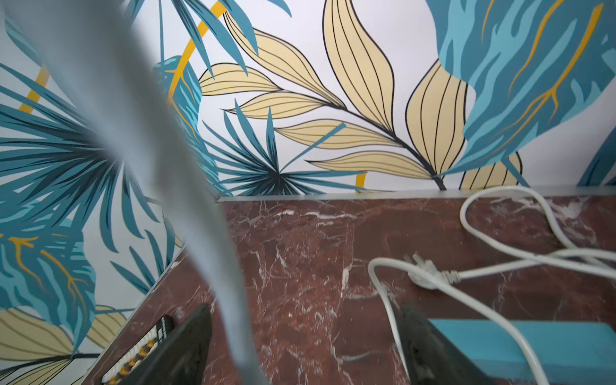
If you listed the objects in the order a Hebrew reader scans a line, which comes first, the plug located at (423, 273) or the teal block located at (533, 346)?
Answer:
the teal block
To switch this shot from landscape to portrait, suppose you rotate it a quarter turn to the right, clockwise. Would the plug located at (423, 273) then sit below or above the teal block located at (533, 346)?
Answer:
above
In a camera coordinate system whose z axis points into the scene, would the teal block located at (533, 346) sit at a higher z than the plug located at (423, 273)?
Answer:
no
